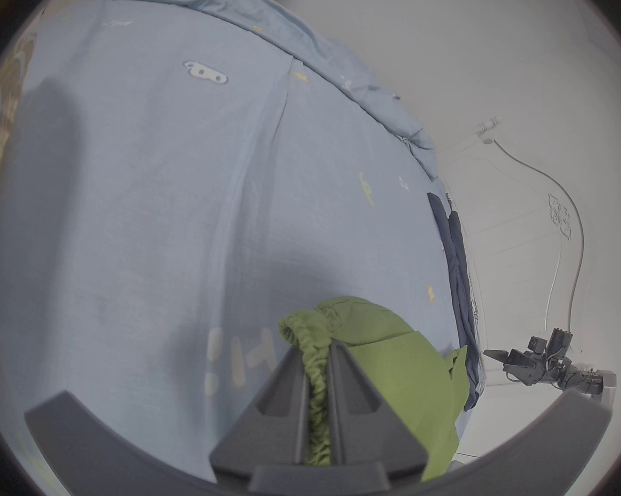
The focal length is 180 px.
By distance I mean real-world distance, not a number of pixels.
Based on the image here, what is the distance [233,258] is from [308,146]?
0.479 ft

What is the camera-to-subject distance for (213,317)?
82mm

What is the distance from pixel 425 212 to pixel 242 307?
48.6cm

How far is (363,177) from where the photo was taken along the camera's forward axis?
0.771 ft

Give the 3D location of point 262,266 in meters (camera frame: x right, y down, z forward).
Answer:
(-0.029, 0.011, 0.108)

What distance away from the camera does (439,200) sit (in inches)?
19.29

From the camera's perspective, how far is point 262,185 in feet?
0.415

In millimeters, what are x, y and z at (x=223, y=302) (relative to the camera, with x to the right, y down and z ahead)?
(-45, 28, 87)

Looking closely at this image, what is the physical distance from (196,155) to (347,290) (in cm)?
15.1

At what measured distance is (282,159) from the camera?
5.82 inches

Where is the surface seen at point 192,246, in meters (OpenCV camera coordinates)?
(-0.062, -0.001, 0.086)

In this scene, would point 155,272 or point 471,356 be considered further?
point 471,356

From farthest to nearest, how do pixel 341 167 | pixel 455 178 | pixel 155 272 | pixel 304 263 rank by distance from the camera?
pixel 455 178 → pixel 341 167 → pixel 304 263 → pixel 155 272

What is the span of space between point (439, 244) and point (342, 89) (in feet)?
1.519

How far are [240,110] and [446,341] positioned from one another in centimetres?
47.8

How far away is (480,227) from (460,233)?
334 millimetres

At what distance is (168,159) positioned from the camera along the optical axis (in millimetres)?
88

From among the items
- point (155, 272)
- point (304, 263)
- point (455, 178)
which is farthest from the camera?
point (455, 178)

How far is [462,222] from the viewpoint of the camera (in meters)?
0.787

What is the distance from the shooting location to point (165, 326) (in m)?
0.067

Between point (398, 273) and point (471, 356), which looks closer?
point (398, 273)

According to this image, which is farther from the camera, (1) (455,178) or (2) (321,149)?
(1) (455,178)

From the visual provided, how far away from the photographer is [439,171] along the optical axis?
3.095 ft
